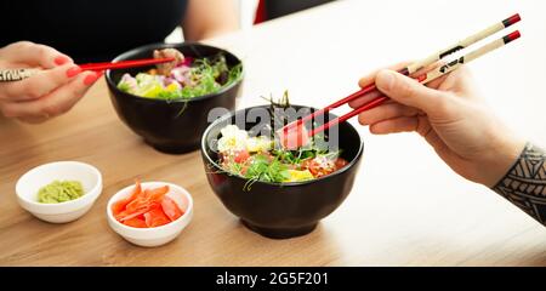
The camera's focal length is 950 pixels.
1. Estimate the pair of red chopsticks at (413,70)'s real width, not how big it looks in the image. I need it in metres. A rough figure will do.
0.02 m
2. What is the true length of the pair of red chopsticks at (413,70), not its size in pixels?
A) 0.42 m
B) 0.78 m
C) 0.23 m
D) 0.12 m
C
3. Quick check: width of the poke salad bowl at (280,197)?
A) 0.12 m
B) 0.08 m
A
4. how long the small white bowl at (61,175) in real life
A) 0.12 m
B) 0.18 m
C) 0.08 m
C
